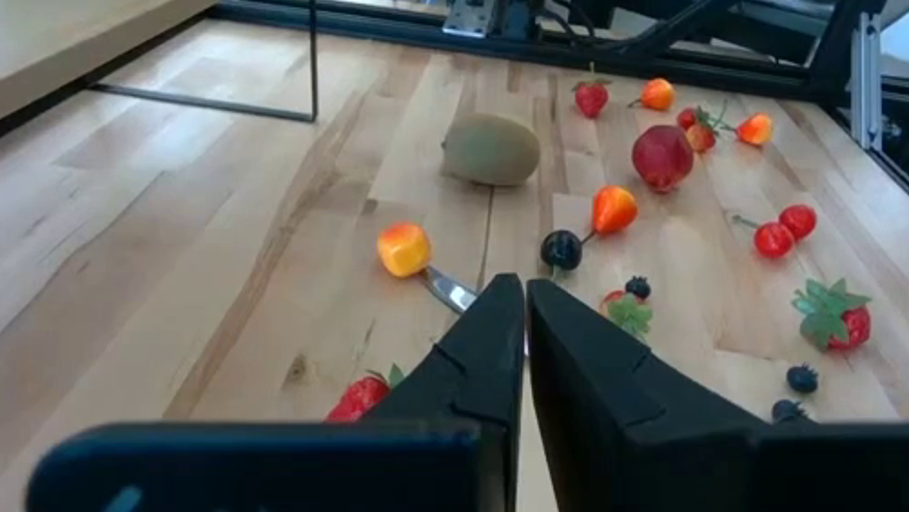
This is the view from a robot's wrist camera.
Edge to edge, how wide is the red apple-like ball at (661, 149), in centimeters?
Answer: That'd be about 4.3 cm.
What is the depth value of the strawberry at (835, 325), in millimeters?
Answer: The depth is 326 mm.
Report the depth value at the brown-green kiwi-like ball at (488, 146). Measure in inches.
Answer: The camera is 16.6 in from the brown-green kiwi-like ball at (488, 146).
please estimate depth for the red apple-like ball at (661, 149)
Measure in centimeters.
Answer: The red apple-like ball at (661, 149) sits about 45.1 cm away.
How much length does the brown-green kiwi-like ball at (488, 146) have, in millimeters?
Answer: Best guess, 71 mm.
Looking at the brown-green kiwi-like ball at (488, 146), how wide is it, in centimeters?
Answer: It's about 4.8 cm across.
